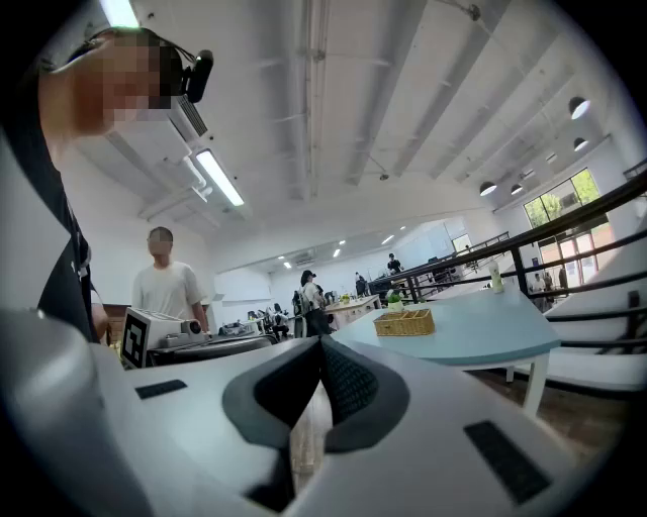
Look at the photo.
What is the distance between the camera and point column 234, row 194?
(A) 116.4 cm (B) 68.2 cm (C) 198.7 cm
C
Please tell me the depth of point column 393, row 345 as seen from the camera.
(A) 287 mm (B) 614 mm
B
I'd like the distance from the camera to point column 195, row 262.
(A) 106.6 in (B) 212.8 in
A
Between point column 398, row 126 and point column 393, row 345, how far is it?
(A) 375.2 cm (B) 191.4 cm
A
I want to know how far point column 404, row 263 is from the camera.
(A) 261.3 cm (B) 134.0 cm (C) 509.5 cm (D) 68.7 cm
C
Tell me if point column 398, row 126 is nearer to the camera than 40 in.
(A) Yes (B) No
B
